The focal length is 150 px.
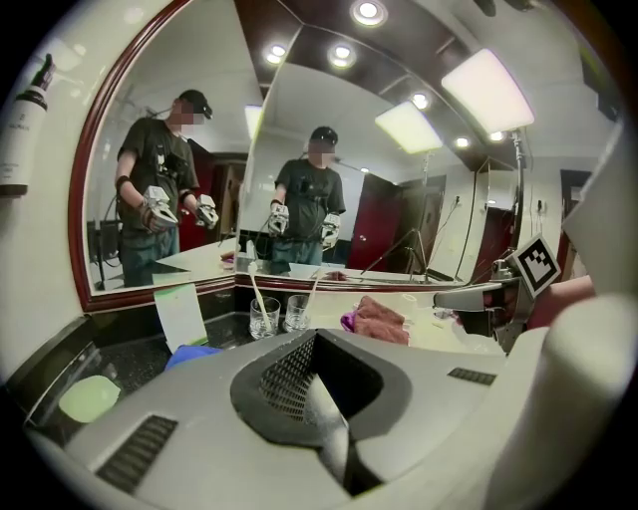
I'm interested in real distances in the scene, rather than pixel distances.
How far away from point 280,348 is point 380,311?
0.40m

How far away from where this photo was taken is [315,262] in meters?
1.15

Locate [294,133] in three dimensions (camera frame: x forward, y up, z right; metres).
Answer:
(1.579, 1.477, -0.251)

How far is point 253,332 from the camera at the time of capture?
347mm

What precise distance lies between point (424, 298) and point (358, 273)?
0.53 meters

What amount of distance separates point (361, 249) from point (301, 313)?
1.73 meters

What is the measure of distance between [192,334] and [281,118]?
2.02 meters

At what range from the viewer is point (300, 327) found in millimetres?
406

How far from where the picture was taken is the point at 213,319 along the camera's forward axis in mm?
365

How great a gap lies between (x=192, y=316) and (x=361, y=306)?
41.8 cm

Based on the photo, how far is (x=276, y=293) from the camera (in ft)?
1.46

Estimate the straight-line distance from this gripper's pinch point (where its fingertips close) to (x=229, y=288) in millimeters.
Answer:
382

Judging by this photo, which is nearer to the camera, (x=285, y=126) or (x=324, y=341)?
(x=324, y=341)

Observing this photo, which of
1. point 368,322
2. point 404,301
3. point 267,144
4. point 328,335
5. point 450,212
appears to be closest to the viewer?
point 328,335

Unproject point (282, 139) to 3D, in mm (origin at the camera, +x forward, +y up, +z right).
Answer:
(1564, 1375, -392)

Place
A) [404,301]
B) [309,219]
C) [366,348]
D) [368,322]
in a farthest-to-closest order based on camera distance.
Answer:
[309,219]
[404,301]
[368,322]
[366,348]

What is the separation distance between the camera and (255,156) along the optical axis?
151.2 cm

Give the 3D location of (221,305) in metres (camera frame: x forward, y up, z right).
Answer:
(0.383, -0.155, -0.270)

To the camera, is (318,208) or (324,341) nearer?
(324,341)

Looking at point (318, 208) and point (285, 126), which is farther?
point (285, 126)

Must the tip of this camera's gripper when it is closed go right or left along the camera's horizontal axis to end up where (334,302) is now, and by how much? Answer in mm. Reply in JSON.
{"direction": "right", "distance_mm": 61}

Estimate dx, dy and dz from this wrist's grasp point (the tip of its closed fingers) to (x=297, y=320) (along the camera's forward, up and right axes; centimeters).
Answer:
(28.8, -13.9, -5.6)

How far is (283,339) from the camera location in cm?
9.0

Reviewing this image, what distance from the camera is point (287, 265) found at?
1.01 m

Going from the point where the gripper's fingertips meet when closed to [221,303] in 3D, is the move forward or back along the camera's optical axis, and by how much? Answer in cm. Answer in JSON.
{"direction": "forward", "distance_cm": 27.1}

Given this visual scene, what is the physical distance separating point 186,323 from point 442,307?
48.1 centimetres

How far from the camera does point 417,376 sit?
4.3 centimetres
